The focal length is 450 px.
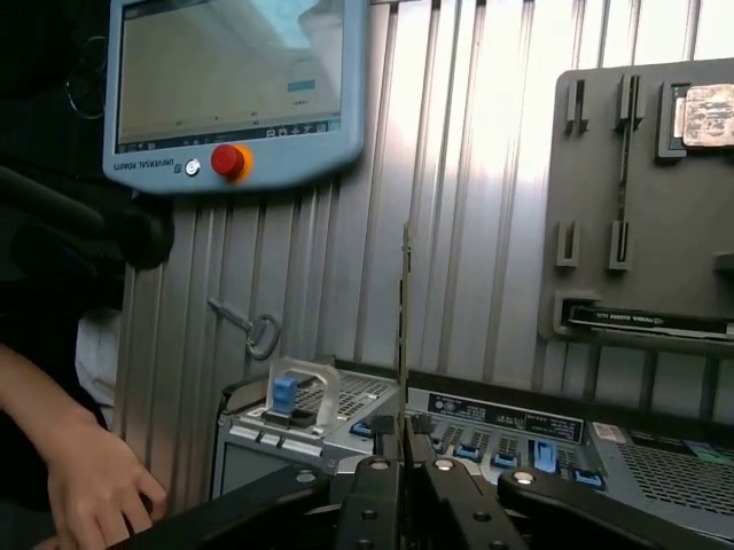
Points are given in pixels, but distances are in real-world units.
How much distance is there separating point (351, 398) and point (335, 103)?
252 mm

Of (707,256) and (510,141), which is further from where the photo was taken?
(510,141)

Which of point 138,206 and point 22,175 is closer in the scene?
point 22,175

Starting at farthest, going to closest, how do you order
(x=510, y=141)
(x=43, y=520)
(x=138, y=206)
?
(x=43, y=520)
(x=138, y=206)
(x=510, y=141)

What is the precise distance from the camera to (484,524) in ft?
0.259

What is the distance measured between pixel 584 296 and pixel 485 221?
10.2cm

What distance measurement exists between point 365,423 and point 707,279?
267 millimetres

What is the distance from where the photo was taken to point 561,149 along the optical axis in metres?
0.360

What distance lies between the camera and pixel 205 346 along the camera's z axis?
476 mm

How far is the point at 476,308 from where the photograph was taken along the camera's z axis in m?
0.382

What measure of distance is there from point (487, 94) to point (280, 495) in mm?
378

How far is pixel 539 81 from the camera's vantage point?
37.1cm

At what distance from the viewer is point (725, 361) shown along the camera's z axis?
1.073 ft

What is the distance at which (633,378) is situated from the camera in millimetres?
344

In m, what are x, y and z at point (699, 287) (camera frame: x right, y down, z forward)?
(0.243, 0.005, 0.325)

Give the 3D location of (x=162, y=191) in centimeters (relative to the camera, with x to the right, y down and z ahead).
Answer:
(-20.4, -8.9, 45.1)

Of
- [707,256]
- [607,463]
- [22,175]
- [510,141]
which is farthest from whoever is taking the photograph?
[22,175]

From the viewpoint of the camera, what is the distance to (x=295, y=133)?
16.14 inches

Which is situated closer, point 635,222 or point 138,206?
point 635,222

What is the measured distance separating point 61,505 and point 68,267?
37.9 centimetres

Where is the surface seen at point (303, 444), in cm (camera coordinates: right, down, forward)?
(-3.6, 9.3, 25.8)

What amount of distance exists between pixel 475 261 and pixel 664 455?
0.619 feet

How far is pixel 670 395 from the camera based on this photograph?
336 mm
